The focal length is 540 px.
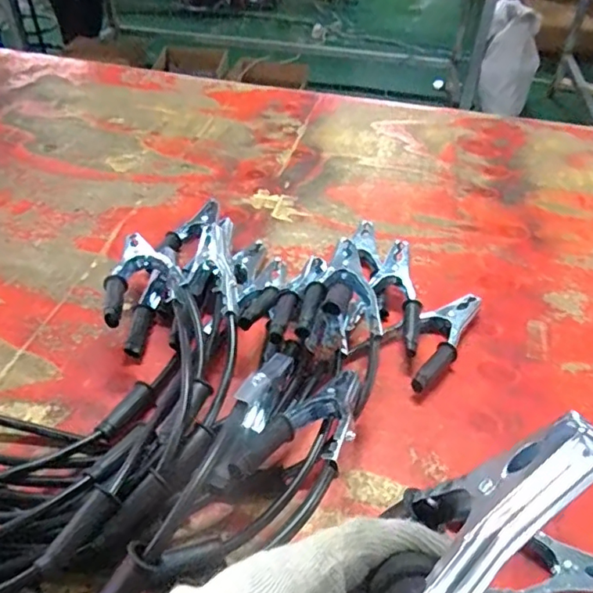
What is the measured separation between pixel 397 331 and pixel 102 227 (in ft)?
1.384

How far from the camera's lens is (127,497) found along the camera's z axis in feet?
1.278

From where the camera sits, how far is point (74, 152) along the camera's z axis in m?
0.888

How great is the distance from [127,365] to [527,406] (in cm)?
40.0

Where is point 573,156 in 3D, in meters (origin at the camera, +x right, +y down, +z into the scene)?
(0.457, -0.231, 0.891)

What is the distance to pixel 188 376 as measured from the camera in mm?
456

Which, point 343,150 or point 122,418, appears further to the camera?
point 343,150

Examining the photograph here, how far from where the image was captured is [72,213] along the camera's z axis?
2.442ft

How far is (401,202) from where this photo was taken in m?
0.790

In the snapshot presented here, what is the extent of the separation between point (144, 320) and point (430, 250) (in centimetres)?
37.3

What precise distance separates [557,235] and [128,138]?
0.698 metres

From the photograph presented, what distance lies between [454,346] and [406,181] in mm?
366

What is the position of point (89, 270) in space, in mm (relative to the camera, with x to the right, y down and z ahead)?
(-253, -32, 662)

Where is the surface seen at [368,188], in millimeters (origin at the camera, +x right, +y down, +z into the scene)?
(109, -164, 816)

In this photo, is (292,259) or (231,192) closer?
(292,259)

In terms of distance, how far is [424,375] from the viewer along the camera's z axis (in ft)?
1.725

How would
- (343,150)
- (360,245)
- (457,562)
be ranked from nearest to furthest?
1. (457,562)
2. (360,245)
3. (343,150)

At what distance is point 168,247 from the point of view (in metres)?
0.653

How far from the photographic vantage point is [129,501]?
1.275 feet

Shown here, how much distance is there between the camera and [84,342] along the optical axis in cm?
57.5

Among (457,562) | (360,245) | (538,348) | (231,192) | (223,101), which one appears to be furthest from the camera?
(223,101)

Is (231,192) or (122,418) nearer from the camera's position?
(122,418)

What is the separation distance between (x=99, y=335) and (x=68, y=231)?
0.215 metres
